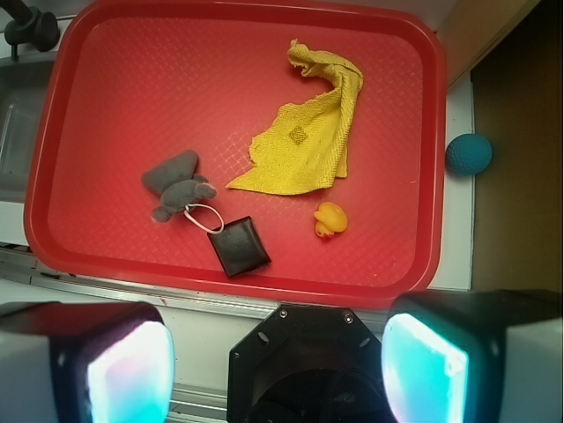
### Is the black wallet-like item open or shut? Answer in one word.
Shut

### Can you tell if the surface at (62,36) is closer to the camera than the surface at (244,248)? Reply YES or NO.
NO

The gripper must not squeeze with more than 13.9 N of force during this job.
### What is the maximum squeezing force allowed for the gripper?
13.9 N

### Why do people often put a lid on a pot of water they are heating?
A lid traps heat so the water boils faster.

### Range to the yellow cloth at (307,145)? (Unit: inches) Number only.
11.3

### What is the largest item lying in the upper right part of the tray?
It is a yellow cloth.

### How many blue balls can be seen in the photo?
There is one blue ball.

